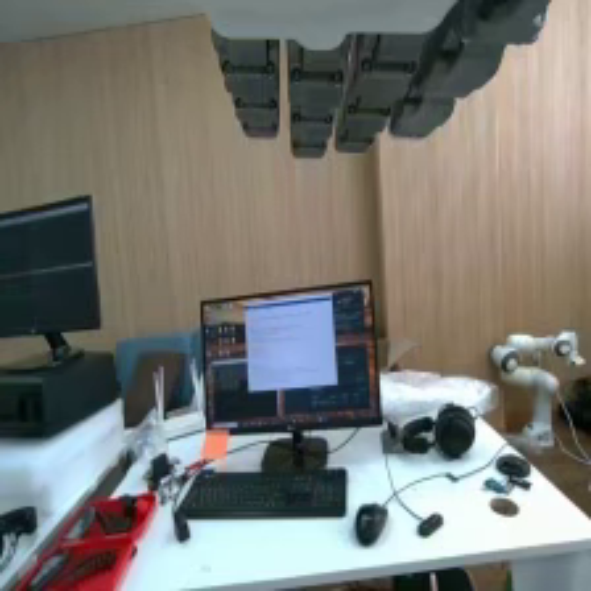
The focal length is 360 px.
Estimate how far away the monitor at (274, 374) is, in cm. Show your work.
Physical span ~ 52.8 cm
Opposite edges: (206, 380), (377, 366)
Span in the image = sqrt((377 - 206)**2 + (380 - 366)**2) = 172 px
Distance from the camera = focal length * physical span / span in the image = 360 * 52.8 / 172 = 110.5 cm
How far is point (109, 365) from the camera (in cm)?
130.5
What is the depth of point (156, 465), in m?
1.100
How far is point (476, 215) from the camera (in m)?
2.526
